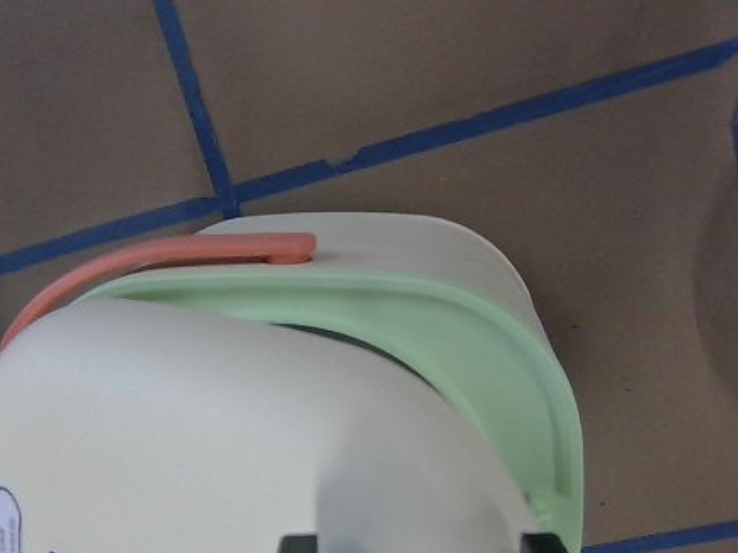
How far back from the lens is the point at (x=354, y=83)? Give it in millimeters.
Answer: About 369mm.
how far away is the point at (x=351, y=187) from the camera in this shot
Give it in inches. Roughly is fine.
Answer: About 15in.
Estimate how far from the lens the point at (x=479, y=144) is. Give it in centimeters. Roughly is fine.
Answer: About 37cm.
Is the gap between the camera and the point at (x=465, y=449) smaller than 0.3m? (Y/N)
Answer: Y.
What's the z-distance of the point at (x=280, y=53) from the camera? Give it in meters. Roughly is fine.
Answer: About 0.37m.
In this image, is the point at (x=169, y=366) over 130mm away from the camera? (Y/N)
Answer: Y.
